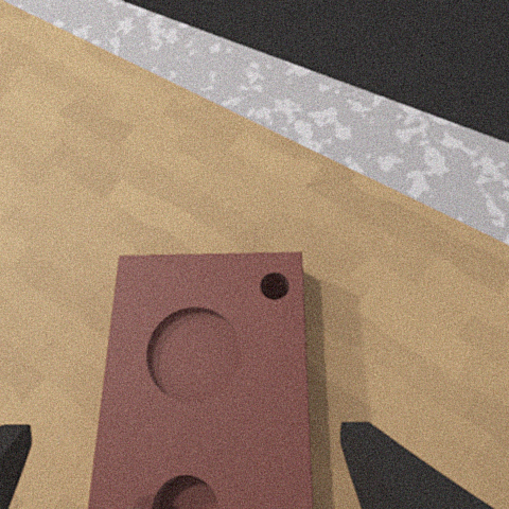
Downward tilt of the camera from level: 66 deg
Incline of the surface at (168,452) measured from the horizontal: 0 deg
